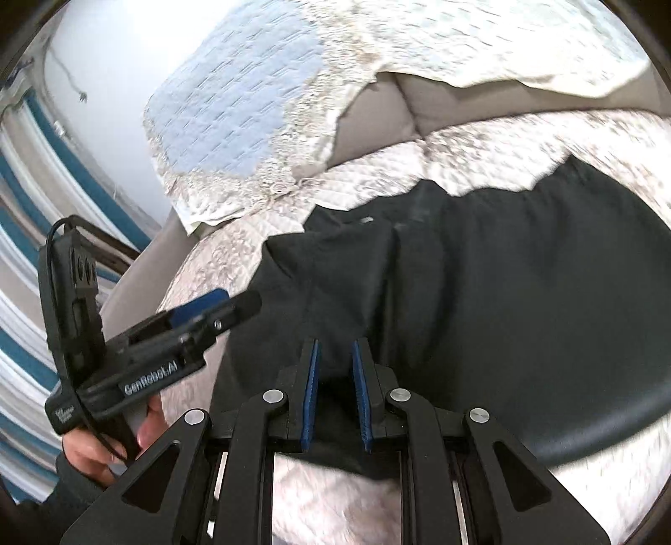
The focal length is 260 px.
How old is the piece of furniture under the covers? I can't tell its age from a photo.
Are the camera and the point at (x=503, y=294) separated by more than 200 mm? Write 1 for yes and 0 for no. 0
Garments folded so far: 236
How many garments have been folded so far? 236 garments
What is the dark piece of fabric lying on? It is lying on a pale, patterned quilted cover spread over the seat.
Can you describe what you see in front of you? A dark piece of fabric is spread over a sofa-like seat with pale quilted covers, and my two black gripper fingers reach towards it. On the left, a hand holds another black device with a cable, in front of striped blue, white and beige fabric.
